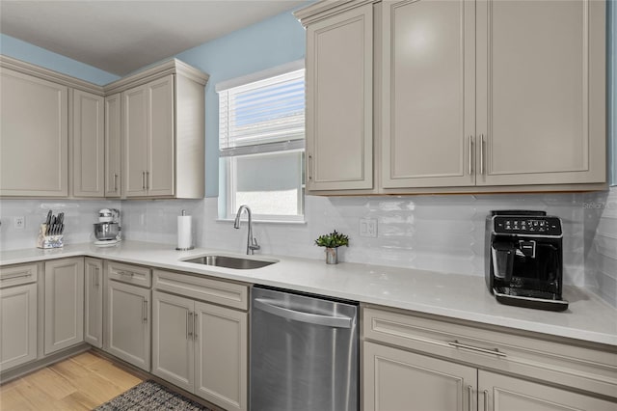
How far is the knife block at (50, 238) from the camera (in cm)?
281.8
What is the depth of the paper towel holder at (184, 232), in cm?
271.1
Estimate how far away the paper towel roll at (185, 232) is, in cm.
268.9
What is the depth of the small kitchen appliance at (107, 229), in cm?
311.5
